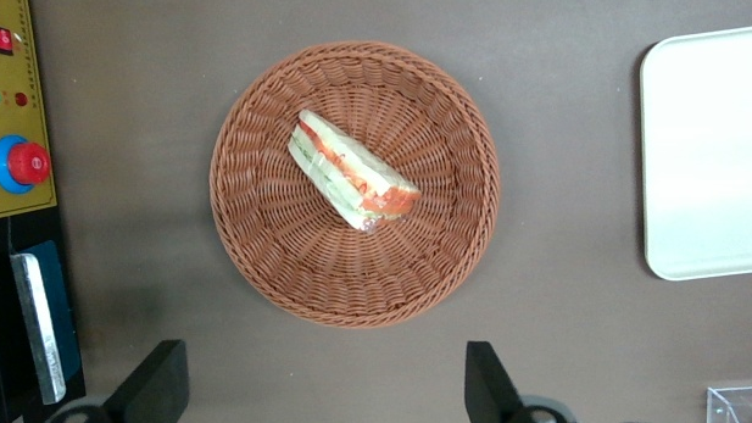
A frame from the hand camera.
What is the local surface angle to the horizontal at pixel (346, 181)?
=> 41°
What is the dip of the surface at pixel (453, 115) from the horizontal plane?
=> 62°
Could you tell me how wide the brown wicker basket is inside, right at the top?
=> 274 millimetres
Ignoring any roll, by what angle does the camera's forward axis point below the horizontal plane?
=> 79°
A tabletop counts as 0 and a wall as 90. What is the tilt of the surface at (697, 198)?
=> 2°
